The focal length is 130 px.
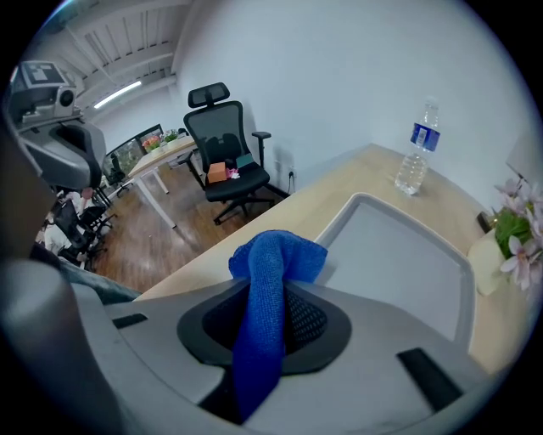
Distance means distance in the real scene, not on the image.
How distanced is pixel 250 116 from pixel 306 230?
137.6 centimetres

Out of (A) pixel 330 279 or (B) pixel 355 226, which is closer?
(A) pixel 330 279

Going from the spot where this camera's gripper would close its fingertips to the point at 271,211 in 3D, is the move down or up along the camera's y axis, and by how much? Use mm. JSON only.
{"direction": "up", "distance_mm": 63}

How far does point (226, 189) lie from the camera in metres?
0.883

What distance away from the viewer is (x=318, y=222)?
196mm

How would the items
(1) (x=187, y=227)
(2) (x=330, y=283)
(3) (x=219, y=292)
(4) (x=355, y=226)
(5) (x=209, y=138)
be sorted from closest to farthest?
(3) (x=219, y=292), (2) (x=330, y=283), (4) (x=355, y=226), (5) (x=209, y=138), (1) (x=187, y=227)

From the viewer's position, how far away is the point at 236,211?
1383 millimetres

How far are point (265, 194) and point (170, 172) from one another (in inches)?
109.75

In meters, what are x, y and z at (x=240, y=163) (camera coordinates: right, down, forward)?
(-0.241, -0.451, 1.022)

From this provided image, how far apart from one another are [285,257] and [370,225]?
14.5 cm

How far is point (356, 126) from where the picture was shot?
1.700 feet

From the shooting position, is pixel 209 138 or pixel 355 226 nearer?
pixel 355 226

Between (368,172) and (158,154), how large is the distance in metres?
1.507

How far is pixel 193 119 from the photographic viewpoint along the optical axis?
840 millimetres

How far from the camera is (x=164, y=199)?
5.866ft

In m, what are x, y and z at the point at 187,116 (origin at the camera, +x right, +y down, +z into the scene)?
(-0.690, -0.851, 0.812)

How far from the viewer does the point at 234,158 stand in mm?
1125

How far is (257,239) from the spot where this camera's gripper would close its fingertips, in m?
0.034

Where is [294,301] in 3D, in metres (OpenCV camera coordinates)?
(0.017, 0.055, 0.074)

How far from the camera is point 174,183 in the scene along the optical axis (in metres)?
2.109

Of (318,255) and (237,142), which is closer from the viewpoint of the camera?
(318,255)

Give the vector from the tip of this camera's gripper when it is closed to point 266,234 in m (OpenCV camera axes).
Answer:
(0.005, -0.036, 0.011)

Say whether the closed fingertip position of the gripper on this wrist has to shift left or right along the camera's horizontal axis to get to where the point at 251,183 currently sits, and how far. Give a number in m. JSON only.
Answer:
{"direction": "left", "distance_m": 0.120}

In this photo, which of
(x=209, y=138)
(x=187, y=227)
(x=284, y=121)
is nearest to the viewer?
(x=284, y=121)

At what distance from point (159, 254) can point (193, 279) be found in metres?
1.432

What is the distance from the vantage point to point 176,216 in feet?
4.778
